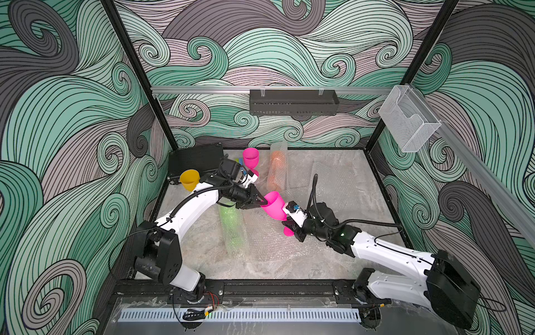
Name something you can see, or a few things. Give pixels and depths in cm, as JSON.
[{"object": "black case box", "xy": [208, 158], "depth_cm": 120.4}]
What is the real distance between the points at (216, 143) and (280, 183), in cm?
46.2
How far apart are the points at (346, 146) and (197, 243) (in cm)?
101.2
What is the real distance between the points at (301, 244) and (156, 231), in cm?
60.8
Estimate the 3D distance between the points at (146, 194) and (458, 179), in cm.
127.6
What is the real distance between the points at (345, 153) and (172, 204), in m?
1.00
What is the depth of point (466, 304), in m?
0.41
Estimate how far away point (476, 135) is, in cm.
64.6
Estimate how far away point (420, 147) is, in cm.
82.5
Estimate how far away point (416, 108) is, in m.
0.84
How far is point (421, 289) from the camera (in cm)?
48.5
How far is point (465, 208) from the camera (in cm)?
68.5
